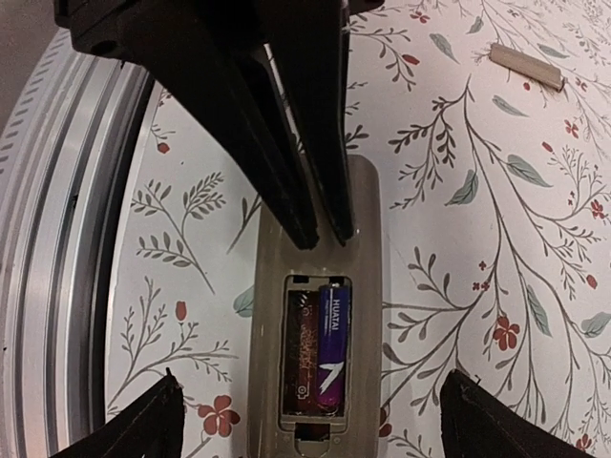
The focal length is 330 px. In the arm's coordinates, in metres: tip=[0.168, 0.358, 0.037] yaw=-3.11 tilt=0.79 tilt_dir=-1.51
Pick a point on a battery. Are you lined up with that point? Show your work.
Battery: at (334, 310)
Going straight down, the gripper lands at: (312, 388)
Gap right in the picture ≈ 0.008 m
Gap up in the picture ≈ 0.027 m
Picture right, in the arm's axes = (cos(yaw), sin(yaw)) = (cos(-3.11), sin(-3.11)) = (-1.000, -0.032)
Picture up, in the arm's axes = (-sin(yaw), cos(yaw)) = (0.032, -1.000)
Move = gap right · picture right + gap up · picture up = 0.008 · (-1.000, -0.032) + 0.027 · (0.032, -1.000) = (-0.007, -0.027) m
New position = tip + move = (0.168, 0.358) + (-0.007, -0.027) = (0.161, 0.331) m
Distance to move = √((-0.007)² + (-0.027)²) = 0.028 m
Lined up (within 0.02 m)? 0.028 ≥ 0.02, so no
